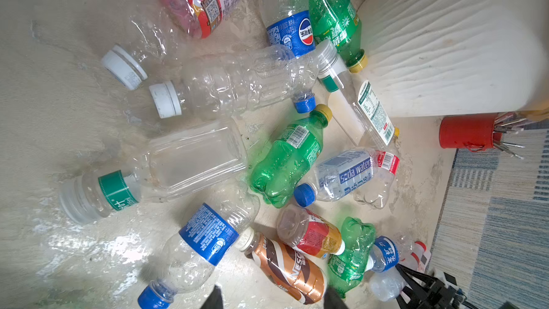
### If you spun the picture half a turn, which of the green bottle @ 279,171 or the brown bottle @ 289,270 would sit higher in the frame?
the brown bottle

### With a dark bar growing down from the image's top, would the brown bottle @ 289,270 stay uncovered longer than the green bottle @ 279,171?
yes

